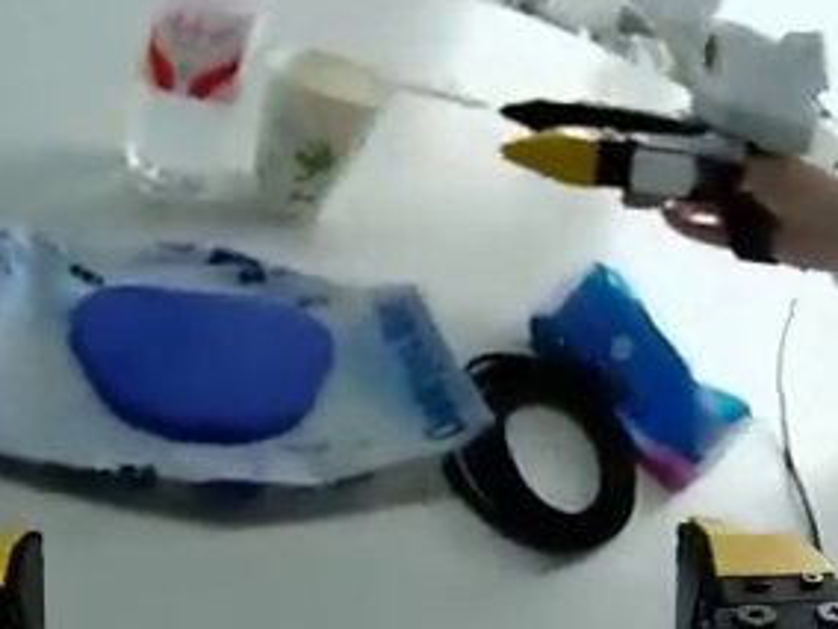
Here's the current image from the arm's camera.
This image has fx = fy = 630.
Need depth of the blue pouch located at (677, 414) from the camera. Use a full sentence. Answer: The blue pouch located at (677, 414) sits 300 millimeters from the camera.
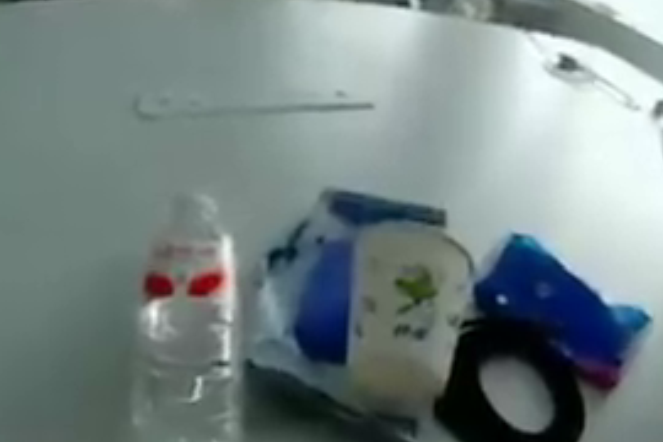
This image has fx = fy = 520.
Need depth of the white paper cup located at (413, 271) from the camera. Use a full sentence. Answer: The white paper cup located at (413, 271) sits 269 millimeters from the camera.
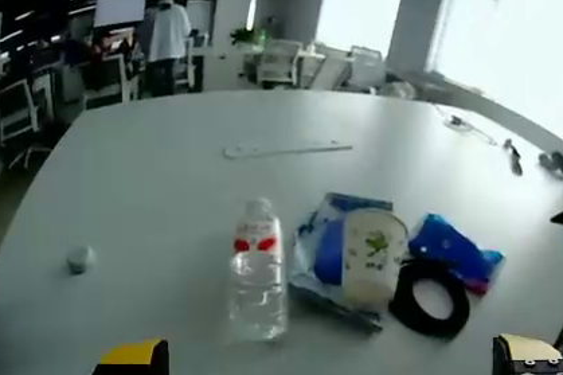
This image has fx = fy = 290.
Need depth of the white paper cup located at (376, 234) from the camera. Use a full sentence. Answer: The white paper cup located at (376, 234) sits 277 millimeters from the camera.
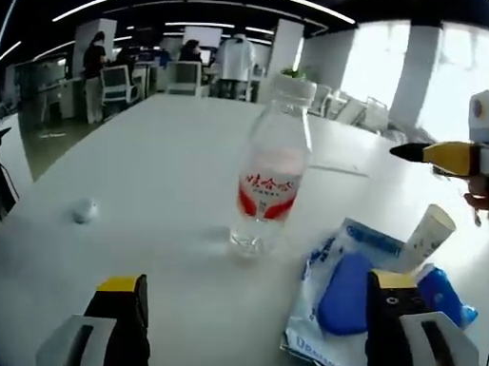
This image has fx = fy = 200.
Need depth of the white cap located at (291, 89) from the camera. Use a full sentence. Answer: The white cap located at (291, 89) sits 121 millimeters from the camera.
